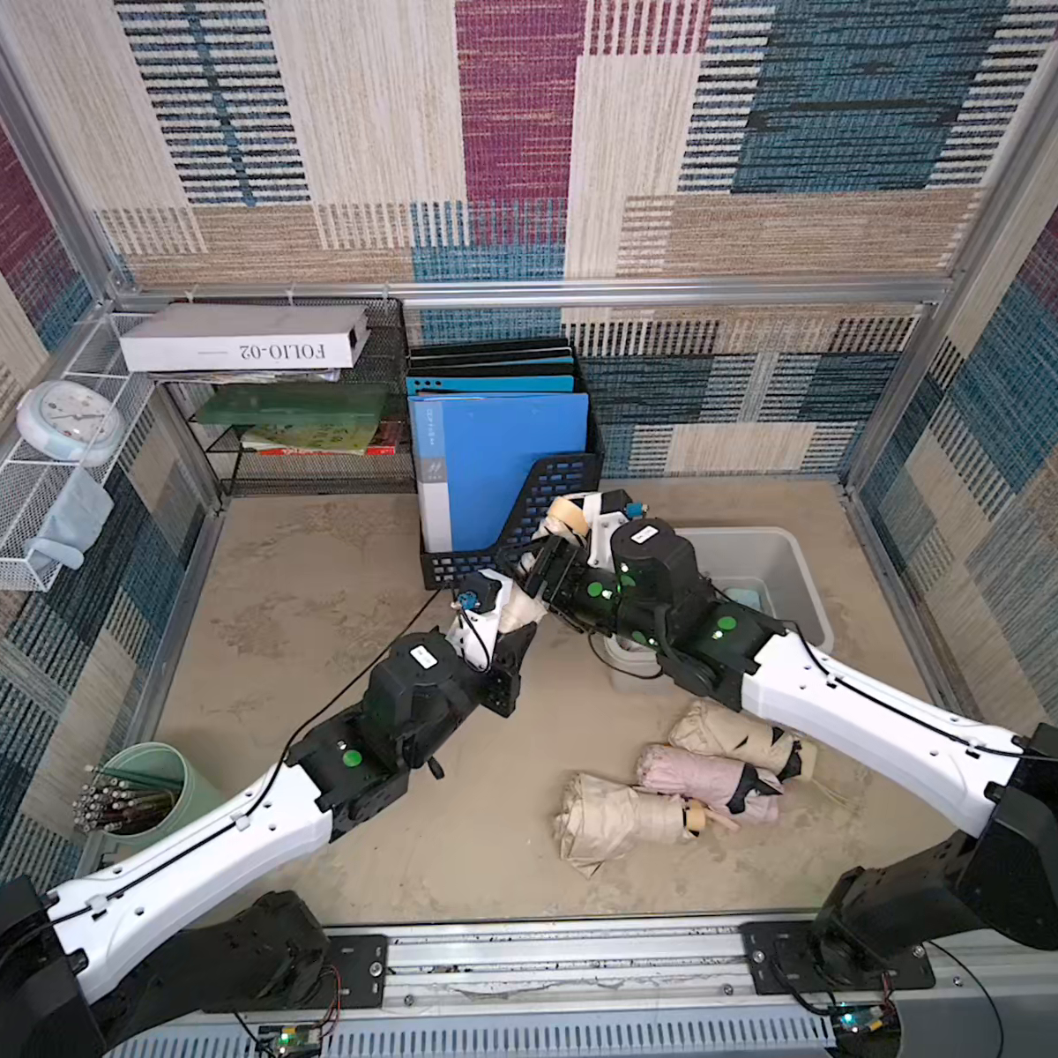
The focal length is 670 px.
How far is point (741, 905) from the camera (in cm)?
79.0
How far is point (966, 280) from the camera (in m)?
0.94
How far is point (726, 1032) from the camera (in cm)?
71.7
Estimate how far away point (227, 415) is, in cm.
94.6
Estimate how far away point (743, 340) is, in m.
1.06
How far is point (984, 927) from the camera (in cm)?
47.4
